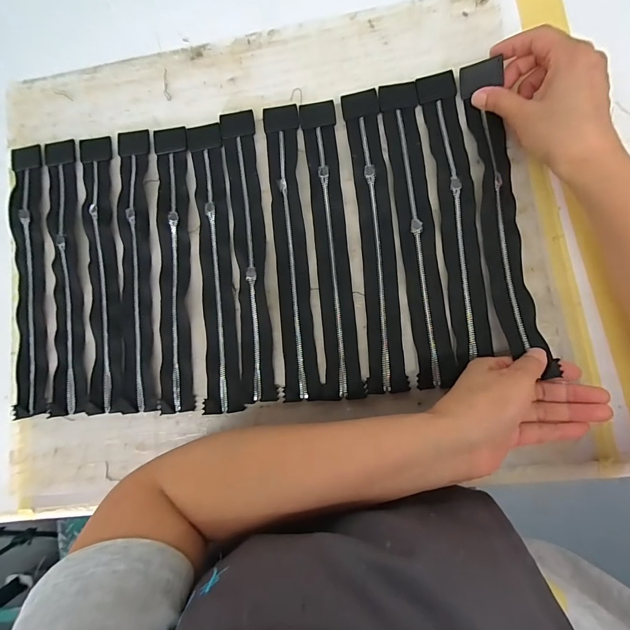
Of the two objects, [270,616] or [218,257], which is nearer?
[270,616]

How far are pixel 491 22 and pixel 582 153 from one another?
0.595ft

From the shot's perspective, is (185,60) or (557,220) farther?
(185,60)

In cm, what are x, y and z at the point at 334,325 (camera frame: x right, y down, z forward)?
(1.9, 1.0, 32.1)

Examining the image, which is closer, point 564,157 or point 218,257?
point 564,157

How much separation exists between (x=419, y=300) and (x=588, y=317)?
143 mm

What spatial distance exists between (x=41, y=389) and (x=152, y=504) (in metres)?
0.222

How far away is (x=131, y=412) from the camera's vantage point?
335mm

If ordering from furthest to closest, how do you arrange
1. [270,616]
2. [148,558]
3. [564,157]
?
1. [564,157]
2. [148,558]
3. [270,616]

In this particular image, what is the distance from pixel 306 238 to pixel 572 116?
9.00 inches

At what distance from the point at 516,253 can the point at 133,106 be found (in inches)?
16.59

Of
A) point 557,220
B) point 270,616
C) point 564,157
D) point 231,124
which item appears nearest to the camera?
point 270,616

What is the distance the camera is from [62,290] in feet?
1.191

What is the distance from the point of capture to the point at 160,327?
34.3 cm

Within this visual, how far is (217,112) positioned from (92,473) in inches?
15.28

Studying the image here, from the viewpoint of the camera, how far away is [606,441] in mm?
280

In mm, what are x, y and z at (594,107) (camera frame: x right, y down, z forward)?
(212, -157, 257)

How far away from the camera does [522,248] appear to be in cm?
30.6

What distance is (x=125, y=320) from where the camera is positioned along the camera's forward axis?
1.129 feet

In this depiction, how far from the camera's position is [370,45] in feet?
1.125

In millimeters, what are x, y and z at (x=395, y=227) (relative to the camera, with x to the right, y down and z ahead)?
(77, -83, 322)

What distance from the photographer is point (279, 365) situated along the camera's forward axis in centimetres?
32.3

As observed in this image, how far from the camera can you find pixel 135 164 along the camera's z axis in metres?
0.363
